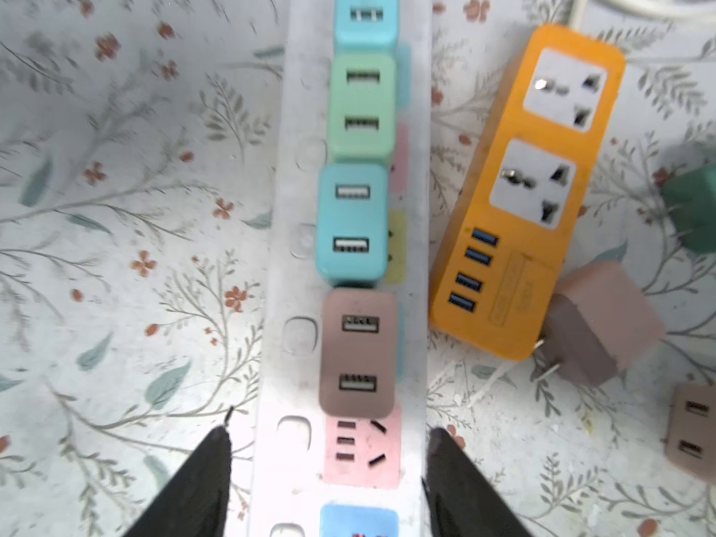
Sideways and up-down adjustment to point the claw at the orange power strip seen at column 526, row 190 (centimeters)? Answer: right 9.4 centimetres and up 3.8 centimetres
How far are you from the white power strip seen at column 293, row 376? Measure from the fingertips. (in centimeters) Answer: 6.9 centimetres
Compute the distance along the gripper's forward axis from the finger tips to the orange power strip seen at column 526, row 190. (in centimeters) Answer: 10.1 centimetres
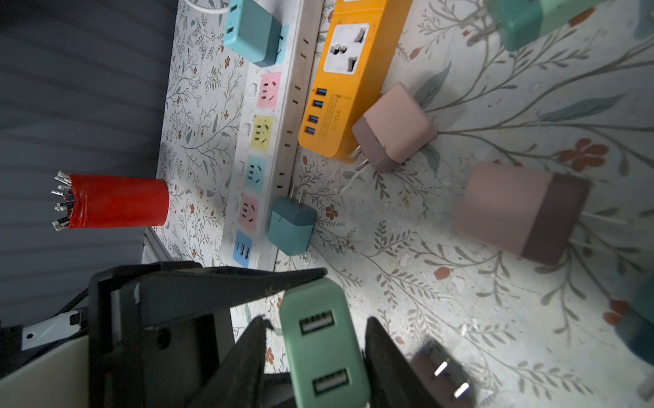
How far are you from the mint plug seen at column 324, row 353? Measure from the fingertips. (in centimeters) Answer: 1.6 centimetres
